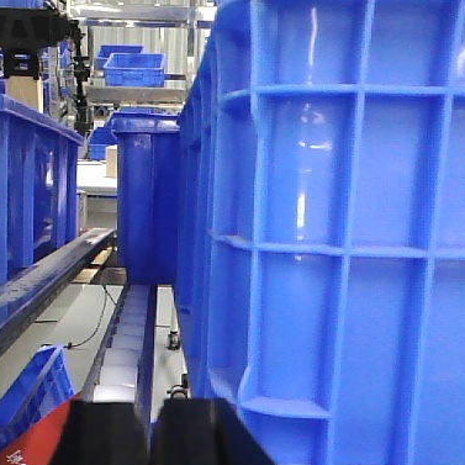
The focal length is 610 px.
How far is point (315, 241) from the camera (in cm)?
20.2
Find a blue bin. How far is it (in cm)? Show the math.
Location: (148, 138)
Opposite edges: (146, 114), (146, 283)
Apparent size = 283 - 114 = 169 px
Real size ≈ 17.0 cm
Depth = focal length · real size / apparent size = 610 · 17.0 / 169 = 61.4 cm
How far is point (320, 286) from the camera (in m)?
0.205
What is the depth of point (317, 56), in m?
0.189
